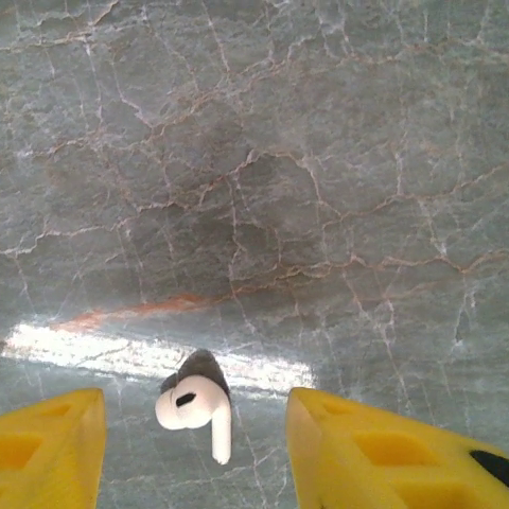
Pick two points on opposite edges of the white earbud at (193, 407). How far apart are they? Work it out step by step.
Physical size ≈ 2.5 cm
Opposite edges: (168, 391), (230, 431)
Size in pixels = sqrt((230 - 168)^2 + (431 - 391)^2) = 74 px
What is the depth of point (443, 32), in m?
0.112
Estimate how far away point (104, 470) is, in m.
0.149
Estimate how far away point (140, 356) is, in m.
0.139
